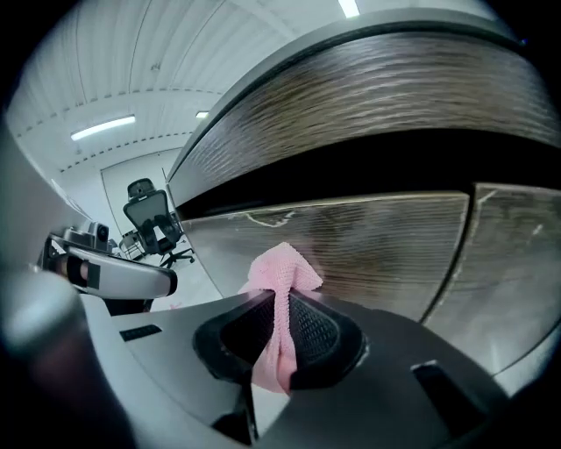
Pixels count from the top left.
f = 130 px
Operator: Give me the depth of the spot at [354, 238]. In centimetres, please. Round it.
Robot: 7 cm
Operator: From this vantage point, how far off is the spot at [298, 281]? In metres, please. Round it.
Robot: 0.11 m
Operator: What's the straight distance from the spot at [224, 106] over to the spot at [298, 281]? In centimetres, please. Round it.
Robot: 15 cm
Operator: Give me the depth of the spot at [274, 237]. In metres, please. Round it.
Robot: 0.11 m
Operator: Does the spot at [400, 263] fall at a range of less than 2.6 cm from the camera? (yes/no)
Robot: No
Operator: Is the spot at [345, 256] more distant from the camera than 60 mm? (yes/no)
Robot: Yes
